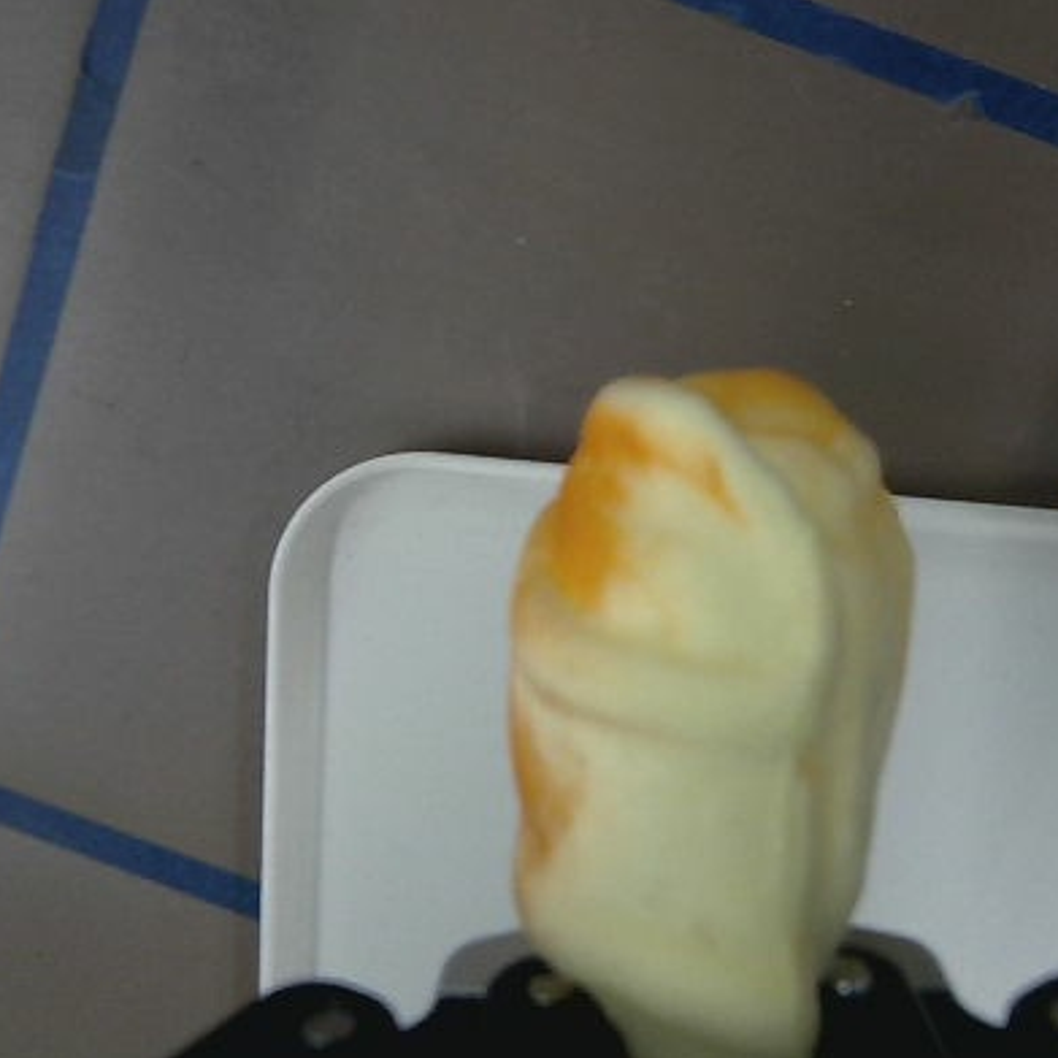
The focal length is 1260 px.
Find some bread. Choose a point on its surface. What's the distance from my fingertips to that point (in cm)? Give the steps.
Where the fingertips would meet: at (671, 877), depth: about 16.0 cm
Bread: at (715, 566), depth: about 15.1 cm
Ahead = object depth - fingertip depth = 15.1 - 16.0 = -0.9 cm
Right of the fingertips: about 0.5 cm
Down from the fingertips: about -4.1 cm
Distance = sqrt(ahead^2 + right^2 + down^2) = sqrt((-0.9)^2 + 0.5^2 + (-4.1)^2) = 4.2 cm
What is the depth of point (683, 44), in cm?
26.3
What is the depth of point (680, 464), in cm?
15.5
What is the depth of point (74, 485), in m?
0.29
